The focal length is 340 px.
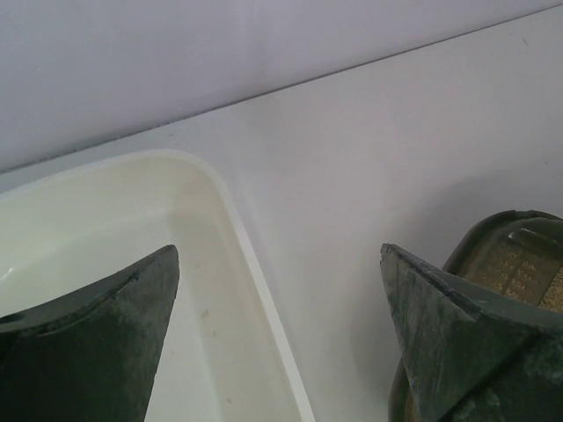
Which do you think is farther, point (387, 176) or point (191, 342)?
point (387, 176)

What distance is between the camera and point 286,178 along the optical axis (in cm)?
40.9

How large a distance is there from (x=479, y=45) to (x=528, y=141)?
0.154 m

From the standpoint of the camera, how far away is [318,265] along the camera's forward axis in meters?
0.369

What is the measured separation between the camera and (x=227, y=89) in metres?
0.433

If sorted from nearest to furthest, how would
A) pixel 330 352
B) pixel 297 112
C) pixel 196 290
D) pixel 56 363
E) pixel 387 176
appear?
pixel 56 363
pixel 330 352
pixel 196 290
pixel 387 176
pixel 297 112

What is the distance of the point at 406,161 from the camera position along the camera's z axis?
0.407 meters

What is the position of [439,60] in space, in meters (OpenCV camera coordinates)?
(0.209, -0.204, 0.456)

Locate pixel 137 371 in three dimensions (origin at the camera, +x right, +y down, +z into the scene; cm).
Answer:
(-4.6, 5.0, 10.7)

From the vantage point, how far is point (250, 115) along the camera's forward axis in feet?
1.454

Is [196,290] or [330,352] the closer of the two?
[330,352]

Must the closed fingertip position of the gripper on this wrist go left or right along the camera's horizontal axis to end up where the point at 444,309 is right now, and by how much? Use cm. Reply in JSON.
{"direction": "right", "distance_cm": 4.5}

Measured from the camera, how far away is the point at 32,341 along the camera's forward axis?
6.3 cm

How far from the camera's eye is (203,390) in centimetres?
33.2

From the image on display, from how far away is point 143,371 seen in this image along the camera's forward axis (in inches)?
4.38

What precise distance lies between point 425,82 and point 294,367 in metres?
0.387

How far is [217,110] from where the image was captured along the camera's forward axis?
1.478 ft

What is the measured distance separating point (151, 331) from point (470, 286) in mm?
103

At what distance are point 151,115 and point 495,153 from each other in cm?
42.5

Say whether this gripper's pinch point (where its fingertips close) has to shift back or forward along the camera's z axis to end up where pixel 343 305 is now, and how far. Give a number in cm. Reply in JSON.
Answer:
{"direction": "forward", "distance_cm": 20.4}

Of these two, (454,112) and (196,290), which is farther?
(454,112)

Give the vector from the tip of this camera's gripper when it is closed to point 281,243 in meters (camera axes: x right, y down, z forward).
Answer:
(-0.001, 0.017, 0.231)

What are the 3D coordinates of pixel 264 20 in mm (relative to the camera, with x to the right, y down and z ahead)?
(-21, -201, 358)

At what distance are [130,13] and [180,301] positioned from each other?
0.933 feet

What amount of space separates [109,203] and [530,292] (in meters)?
0.415

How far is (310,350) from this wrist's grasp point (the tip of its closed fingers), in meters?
0.226

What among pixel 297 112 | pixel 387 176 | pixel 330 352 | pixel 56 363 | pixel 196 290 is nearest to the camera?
pixel 56 363
